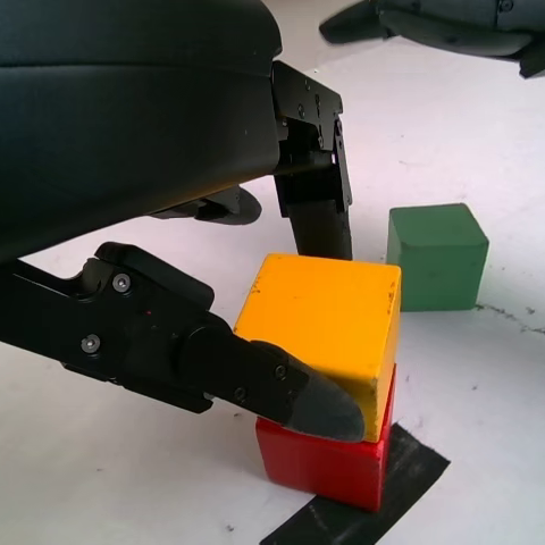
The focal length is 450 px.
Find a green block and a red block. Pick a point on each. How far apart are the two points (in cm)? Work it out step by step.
Green block: pixel (437, 243), depth ~ 23.2 cm
Red block: pixel (344, 471), depth ~ 16.3 cm
Gap across the image ~ 10.9 cm
Depth gap = 23.2 - 16.3 = 6.9 cm
Straight-line distance = sqrt(gap across the image**2 + depth gap**2) = sqrt(10.9**2 + 6.9**2) = 12.9 cm
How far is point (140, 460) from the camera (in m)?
0.217
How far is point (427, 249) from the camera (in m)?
0.233
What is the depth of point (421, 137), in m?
0.411
